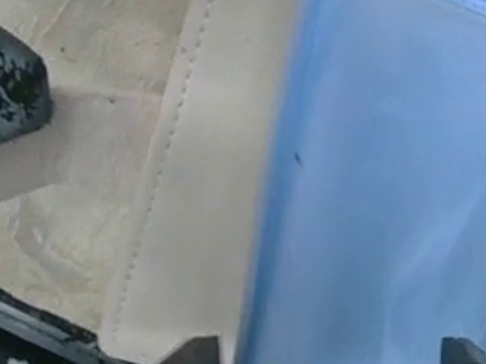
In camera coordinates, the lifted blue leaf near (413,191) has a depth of 17.0 cm.
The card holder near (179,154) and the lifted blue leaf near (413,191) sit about 5.6 cm from each other.
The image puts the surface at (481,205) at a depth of 16.6 cm.
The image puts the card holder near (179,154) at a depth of 19.2 cm.
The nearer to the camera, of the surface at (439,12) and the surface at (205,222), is the surface at (439,12).
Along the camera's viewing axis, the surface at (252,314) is 19.1 cm out.
